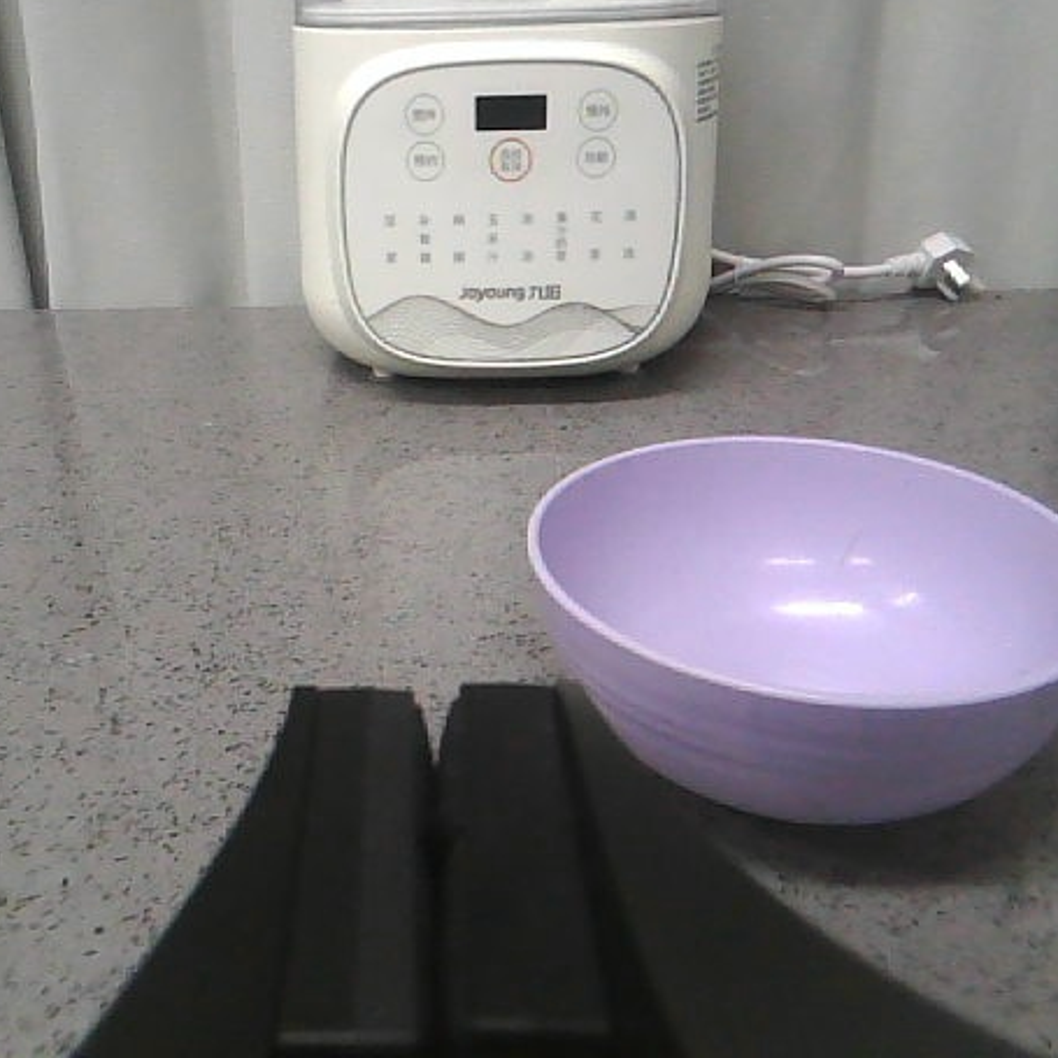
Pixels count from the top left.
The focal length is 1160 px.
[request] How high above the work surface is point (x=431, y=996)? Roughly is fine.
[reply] 135 millimetres
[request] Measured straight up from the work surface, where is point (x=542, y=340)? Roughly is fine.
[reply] 34 millimetres
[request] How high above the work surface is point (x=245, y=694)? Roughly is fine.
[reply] 0 millimetres
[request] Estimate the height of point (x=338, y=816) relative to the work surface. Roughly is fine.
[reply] 133 millimetres
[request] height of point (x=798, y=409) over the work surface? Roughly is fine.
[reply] 0 millimetres
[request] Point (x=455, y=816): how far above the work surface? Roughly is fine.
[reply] 132 millimetres
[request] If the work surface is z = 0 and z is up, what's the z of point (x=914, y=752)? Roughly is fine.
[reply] 44 millimetres
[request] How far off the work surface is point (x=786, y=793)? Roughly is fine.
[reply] 27 millimetres
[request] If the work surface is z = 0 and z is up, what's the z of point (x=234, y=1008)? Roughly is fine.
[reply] 137 millimetres
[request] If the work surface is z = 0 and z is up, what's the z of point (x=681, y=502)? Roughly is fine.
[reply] 44 millimetres
